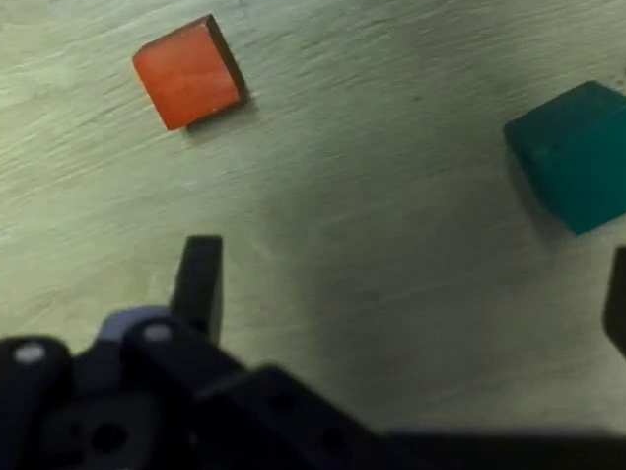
Quick check: the orange cube seen at 183,63 wider than 4 inches? -> no
